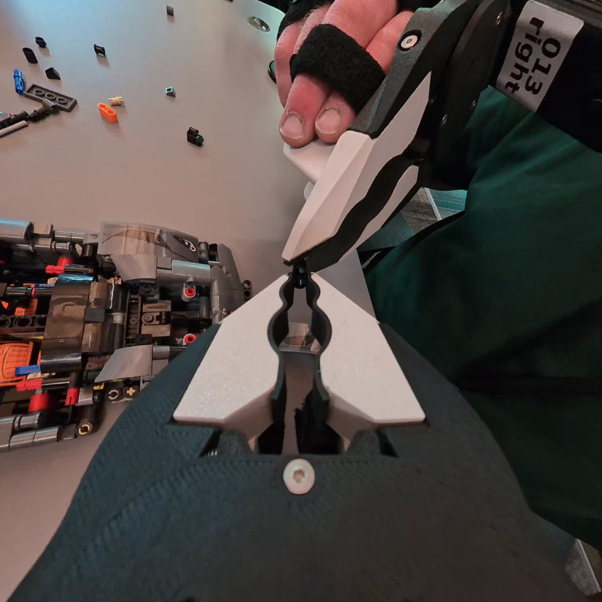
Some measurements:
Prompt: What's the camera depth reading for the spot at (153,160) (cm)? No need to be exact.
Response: About 24 centimetres

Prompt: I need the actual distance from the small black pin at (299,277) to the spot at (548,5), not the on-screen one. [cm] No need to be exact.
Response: About 16 centimetres

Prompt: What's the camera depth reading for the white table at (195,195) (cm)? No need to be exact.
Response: About 24 centimetres

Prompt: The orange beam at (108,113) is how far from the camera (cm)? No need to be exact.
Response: About 23 centimetres

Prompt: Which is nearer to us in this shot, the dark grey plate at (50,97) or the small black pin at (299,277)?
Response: The small black pin

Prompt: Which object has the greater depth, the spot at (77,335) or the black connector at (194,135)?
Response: The black connector at (194,135)

